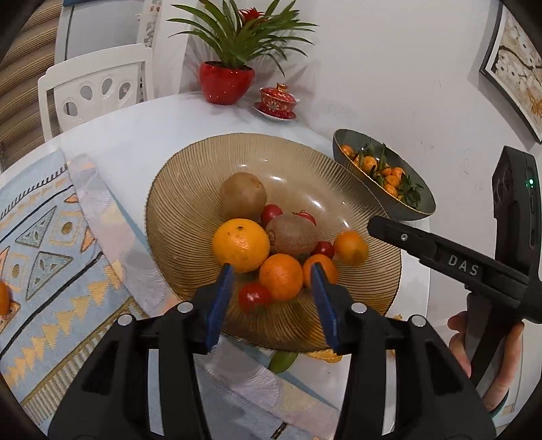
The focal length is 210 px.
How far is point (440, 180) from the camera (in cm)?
42.1
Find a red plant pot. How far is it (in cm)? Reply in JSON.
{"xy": [225, 83], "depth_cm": 45.2}
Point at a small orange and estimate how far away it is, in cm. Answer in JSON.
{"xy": [280, 276], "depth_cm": 18.3}
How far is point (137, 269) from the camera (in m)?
0.17
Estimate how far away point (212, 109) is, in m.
0.48
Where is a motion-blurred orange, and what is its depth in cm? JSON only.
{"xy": [351, 247], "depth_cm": 21.6}
